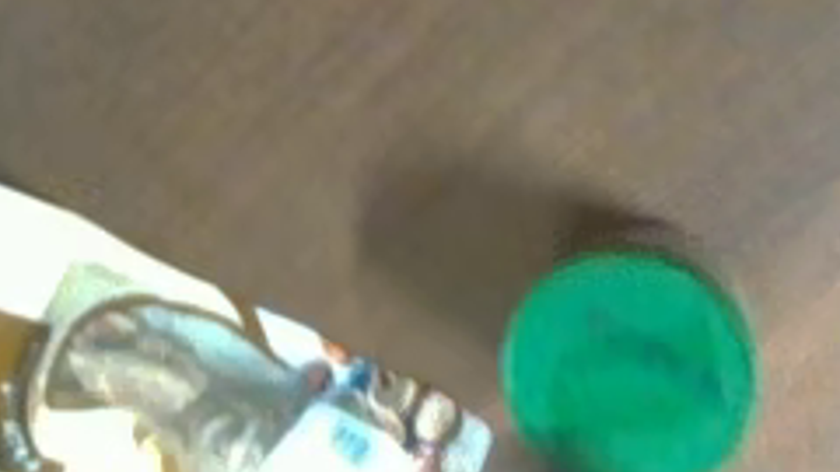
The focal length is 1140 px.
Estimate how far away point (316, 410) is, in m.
0.401
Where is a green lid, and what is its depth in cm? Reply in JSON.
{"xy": [628, 361], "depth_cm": 30.4}
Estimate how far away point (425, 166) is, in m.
0.411
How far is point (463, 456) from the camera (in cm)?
39.5
